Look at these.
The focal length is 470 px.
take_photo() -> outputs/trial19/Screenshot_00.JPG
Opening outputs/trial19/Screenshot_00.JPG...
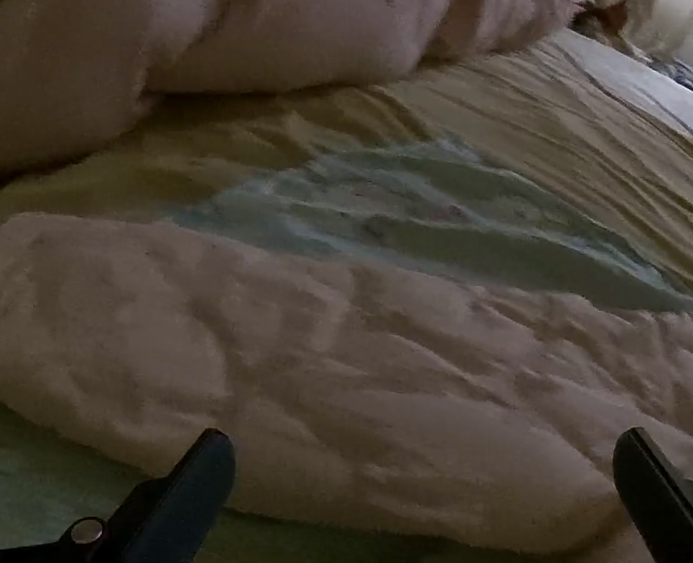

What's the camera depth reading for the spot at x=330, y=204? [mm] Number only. 374
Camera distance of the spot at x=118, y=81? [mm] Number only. 365
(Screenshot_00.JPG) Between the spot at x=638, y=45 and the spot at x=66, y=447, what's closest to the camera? spot at x=66, y=447
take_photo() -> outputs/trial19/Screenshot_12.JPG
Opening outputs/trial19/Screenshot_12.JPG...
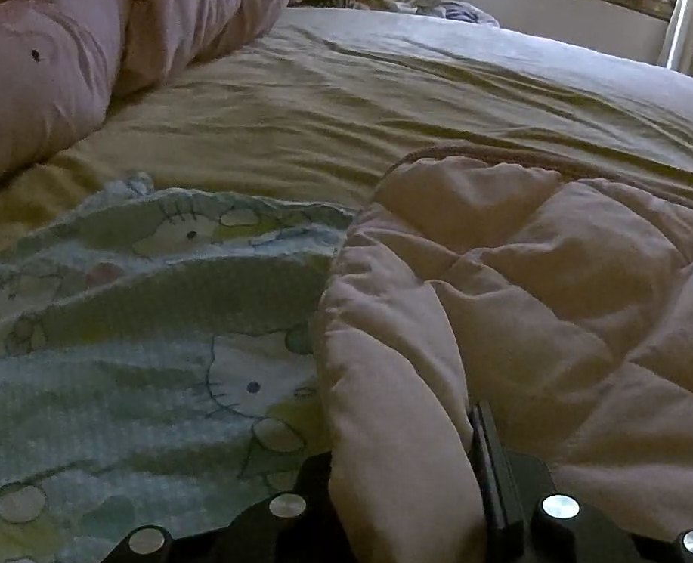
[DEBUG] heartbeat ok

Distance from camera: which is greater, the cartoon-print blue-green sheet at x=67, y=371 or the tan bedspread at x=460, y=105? tan bedspread
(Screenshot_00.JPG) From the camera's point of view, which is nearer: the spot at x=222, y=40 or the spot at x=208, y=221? spot at x=208, y=221
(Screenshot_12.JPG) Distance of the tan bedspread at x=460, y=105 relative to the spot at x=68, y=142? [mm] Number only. 482
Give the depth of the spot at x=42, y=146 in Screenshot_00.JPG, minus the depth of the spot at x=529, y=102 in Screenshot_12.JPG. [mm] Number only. -217
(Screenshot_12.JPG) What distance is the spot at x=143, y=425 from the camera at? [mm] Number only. 204
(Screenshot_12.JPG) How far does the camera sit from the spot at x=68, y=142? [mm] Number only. 463
